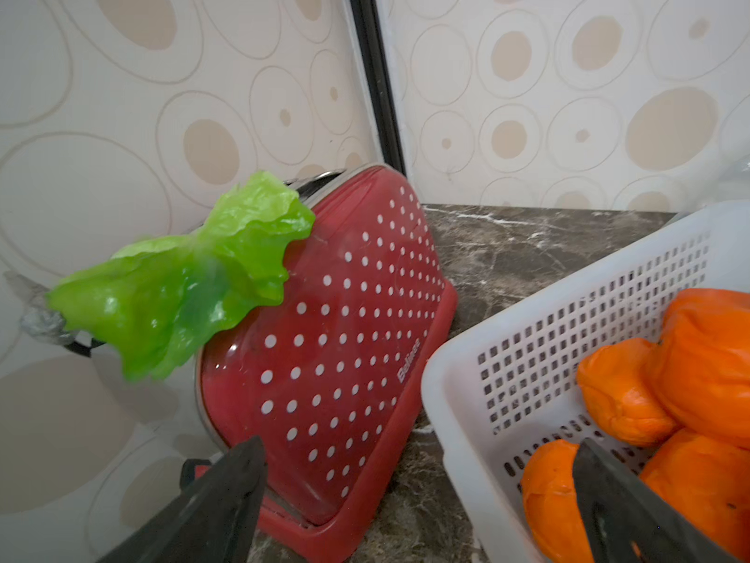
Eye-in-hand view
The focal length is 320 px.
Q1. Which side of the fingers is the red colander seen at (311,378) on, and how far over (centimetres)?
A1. left 6.1 centimetres

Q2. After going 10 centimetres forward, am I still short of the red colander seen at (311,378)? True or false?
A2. false

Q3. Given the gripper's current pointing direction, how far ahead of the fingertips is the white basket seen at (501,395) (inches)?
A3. 4.4 inches

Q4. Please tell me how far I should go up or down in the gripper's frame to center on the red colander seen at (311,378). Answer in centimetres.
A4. down 4.3 centimetres

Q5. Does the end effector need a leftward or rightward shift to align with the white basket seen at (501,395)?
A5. right

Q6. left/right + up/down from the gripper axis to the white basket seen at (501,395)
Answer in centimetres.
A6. right 6.4 centimetres; down 9.0 centimetres

